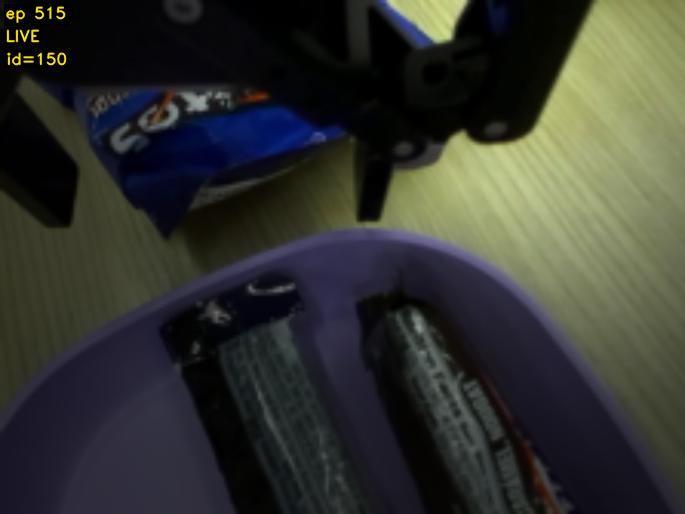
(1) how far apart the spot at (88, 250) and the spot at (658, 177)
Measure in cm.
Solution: 22.2 cm
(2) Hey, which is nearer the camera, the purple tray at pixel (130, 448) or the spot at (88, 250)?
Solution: The purple tray at pixel (130, 448)
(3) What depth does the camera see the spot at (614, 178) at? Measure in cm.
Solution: 20.2 cm
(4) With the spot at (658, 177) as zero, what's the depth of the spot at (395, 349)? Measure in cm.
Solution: -5.0 cm
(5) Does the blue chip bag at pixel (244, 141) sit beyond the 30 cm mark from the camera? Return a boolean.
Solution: False
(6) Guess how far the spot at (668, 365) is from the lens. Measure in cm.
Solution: 17.3 cm
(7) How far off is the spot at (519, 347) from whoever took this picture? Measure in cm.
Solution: 15.5 cm
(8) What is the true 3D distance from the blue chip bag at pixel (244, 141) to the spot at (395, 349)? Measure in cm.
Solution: 8.1 cm
